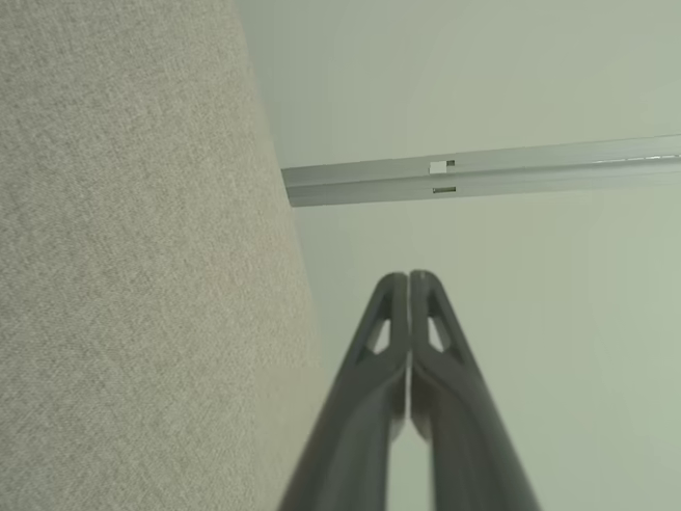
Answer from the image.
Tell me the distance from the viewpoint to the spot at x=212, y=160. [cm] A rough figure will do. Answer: 30 centimetres
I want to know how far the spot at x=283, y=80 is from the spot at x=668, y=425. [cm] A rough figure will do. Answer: 84 centimetres
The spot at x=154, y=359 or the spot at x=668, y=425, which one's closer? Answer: The spot at x=154, y=359
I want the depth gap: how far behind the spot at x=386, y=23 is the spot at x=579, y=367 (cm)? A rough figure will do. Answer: 18 centimetres
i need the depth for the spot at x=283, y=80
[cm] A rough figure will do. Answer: 69 centimetres
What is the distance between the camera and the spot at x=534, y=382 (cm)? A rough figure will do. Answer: 84 centimetres
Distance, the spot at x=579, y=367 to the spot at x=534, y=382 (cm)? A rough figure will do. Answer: 8 centimetres
